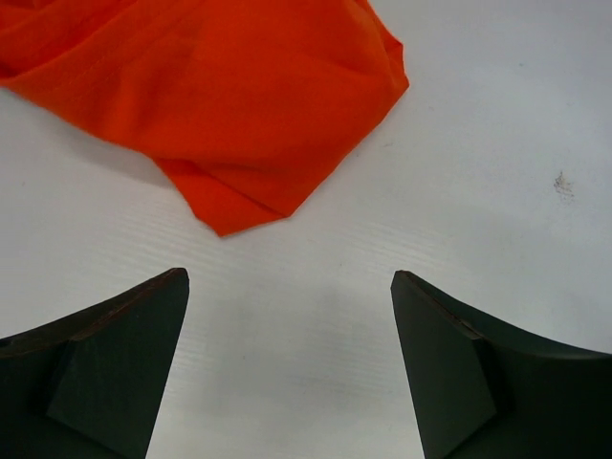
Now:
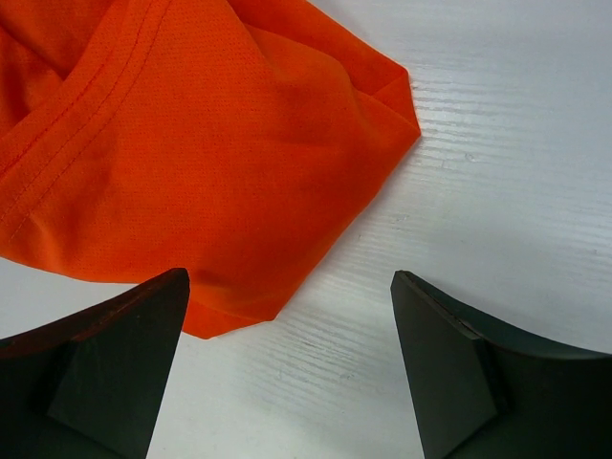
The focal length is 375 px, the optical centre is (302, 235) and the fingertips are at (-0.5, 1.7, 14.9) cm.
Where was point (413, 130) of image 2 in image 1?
[407, 84]
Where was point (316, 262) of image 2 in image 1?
[333, 168]
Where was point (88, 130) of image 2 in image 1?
[184, 5]
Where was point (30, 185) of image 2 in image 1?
[126, 41]
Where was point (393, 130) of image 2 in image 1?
[399, 79]
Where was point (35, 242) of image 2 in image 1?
[112, 102]
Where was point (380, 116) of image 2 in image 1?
[393, 68]
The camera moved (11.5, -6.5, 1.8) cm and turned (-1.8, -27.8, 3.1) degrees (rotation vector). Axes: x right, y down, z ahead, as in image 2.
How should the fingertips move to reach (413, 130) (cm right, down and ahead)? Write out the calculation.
Match in image 1: (407, 84)
Lens distortion: small
With the camera's turn undone = (407, 84) rotated by (1.8, 27.8, -3.1) degrees = (648, 5)
Parallax in x = 648 − 413 = 235 px
Pixels from centre = 648 − 302 = 346 px
Depth = (focal length × move right − pixels from centre × move ahead) / parallax = (375 × 11.5 − 346 × 1.8) / 235 = (4312.5 − 622.8) / 235 = 3689.7 / 235 = 15.7 cm
Right of the camera = (x − centre x) × depth / focal length = (413 − 302) × 15.7 / 375 = 4.6 cm
Down from the camera = (y − centre y) × depth / focal length = (130 − 235) × 15.7 / 375 = -4.4 cm
Offset = (right, down, depth) − fingertips = (4.6, -4.4, 15.7) − (-0.5, 1.7, 14.9) = (5.1, -6.1, 0.8) cm
Between the fingers? no
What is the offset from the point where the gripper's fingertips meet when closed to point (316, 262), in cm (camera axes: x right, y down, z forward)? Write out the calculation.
Match in image 1: (333, 168)
Lens distortion: small
With the camera's turn undone = (333, 168) rotated by (1.8, 27.8, -3.1) degrees = (537, 135)
Parallax in x = 537 − 316 = 221 px
Pixels from centre = 537 − 302 = 235 px
Depth = (focal length × move right − pixels from centre × move ahead) / parallax = (375 × 11.5 − 235 × 1.8) / 221 = (4312.5 − 423) / 221 = 3889.5 / 221 = 17.6 cm
Right of the camera = (x − centre x) × depth / focal length = (316 − 302) × 17.6 / 375 = 0.7 cm
Down from the camera = (y − centre y) × depth / focal length = (262 − 235) × 17.6 / 375 = 1.3 cm
Offset = (right, down, depth) − fingertips = (0.7, 1.3, 17.6) − (-0.5, 1.7, 14.9) = (1.2, -0.4, 2.7) cm
Between the fingers? no
